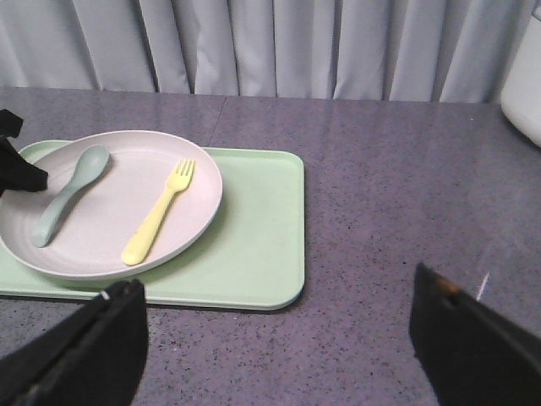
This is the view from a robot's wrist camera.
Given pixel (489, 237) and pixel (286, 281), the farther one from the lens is pixel (489, 237).
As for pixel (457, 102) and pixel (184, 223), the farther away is pixel (457, 102).
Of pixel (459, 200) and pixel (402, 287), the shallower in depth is pixel (402, 287).
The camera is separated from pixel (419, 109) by 0.713 m.
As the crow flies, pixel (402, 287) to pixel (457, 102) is 0.470 m.
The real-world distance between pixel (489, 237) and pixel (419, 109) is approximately 0.327 m.
